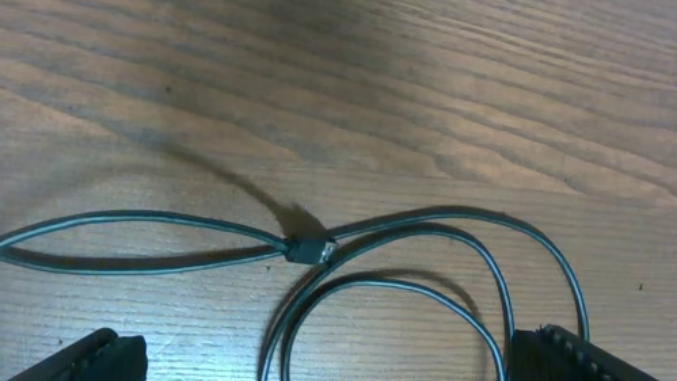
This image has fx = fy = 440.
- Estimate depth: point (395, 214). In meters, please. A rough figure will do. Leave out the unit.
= 0.25
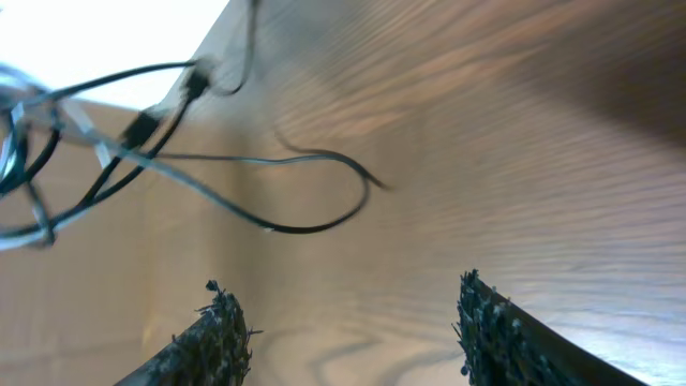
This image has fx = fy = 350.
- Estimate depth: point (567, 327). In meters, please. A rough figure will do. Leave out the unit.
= 0.19
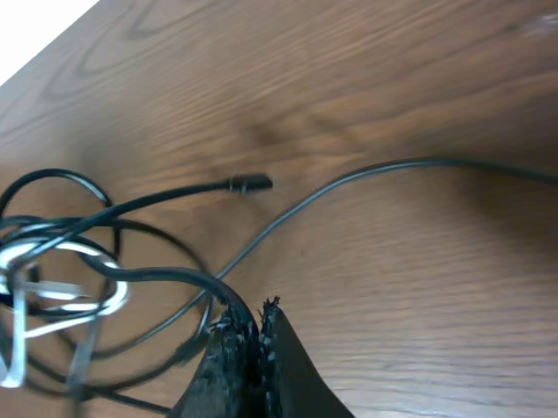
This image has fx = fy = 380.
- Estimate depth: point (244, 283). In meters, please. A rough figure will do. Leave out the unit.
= 0.28
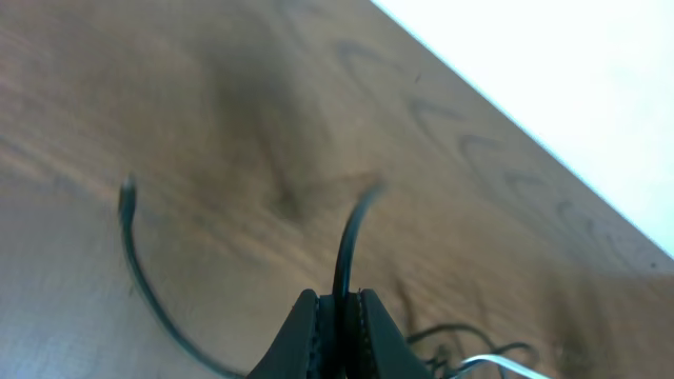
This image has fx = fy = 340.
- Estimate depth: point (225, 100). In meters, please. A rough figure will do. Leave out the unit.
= 0.30
